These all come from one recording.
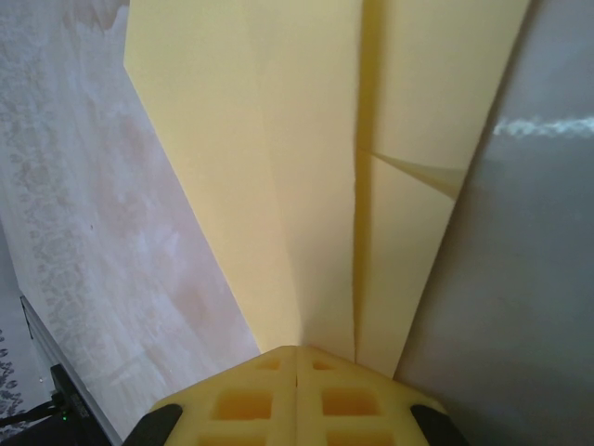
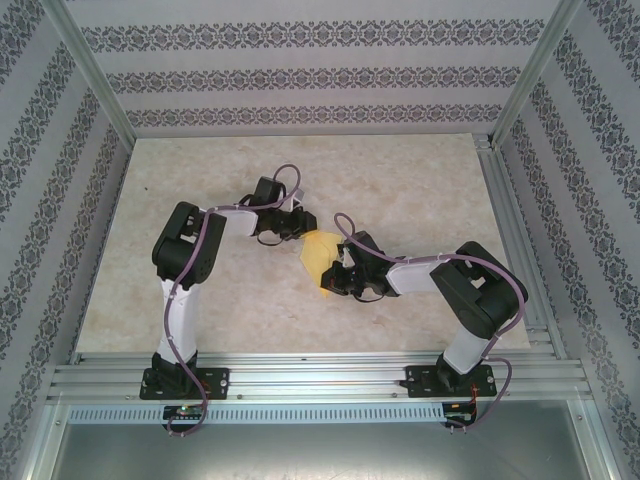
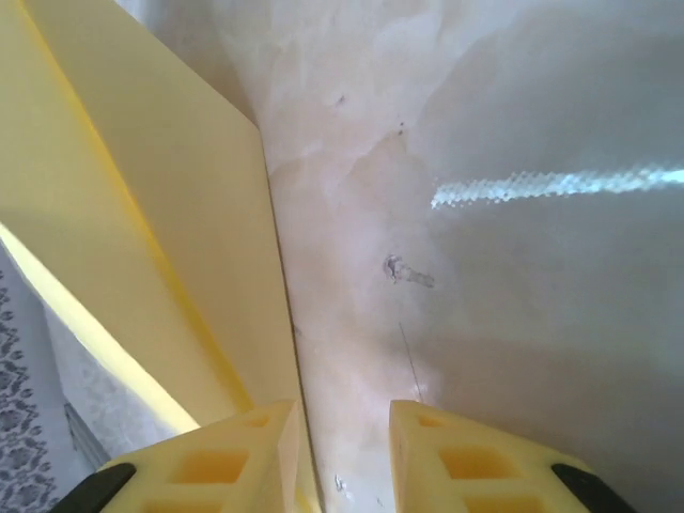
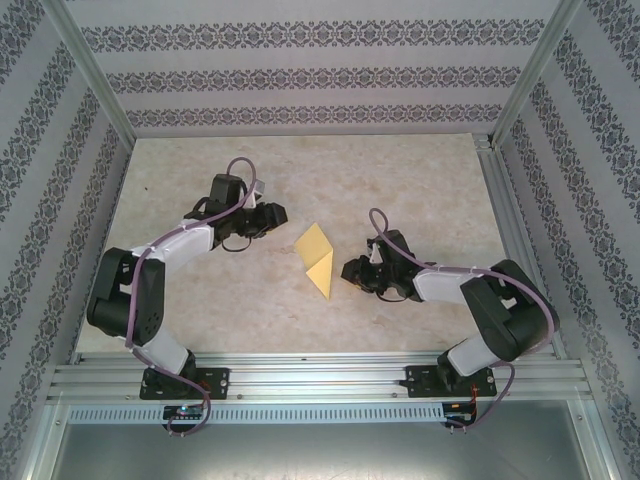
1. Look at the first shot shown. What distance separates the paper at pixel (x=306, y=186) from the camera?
3.1 in
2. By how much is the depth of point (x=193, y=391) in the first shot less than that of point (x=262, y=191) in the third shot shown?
2.4 in
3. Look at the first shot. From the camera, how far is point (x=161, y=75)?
4.5 in
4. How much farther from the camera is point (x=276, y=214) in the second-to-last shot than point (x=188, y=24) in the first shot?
1.3 in
